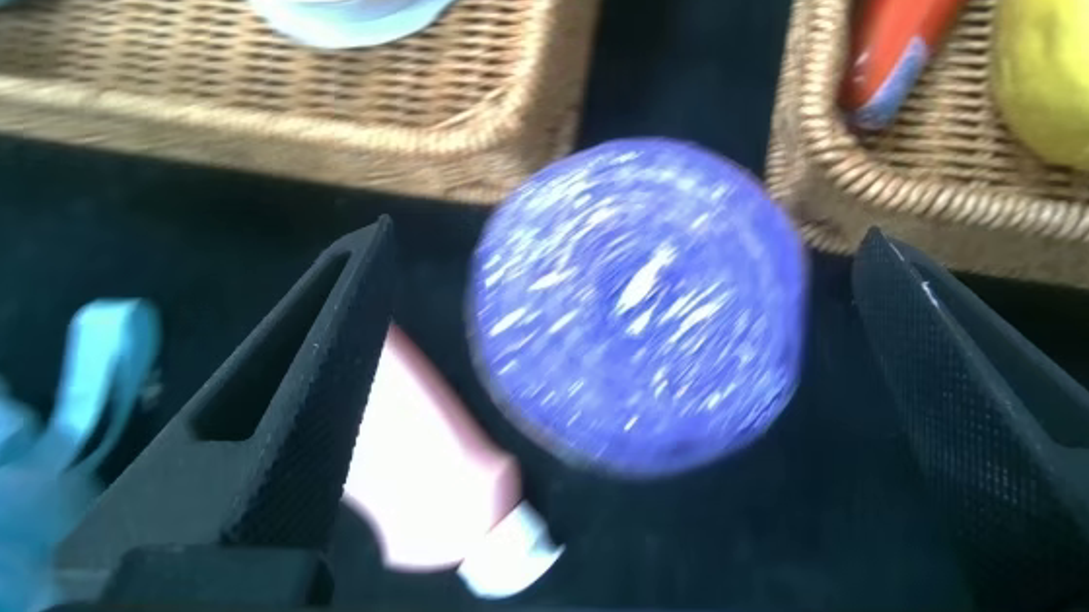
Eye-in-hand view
Please report the distance between the lens and the purple-ended bag roll. Give it in meters. Just the number.

0.116

how wide the purple-ended bag roll is (meters)? Just the number.

0.062

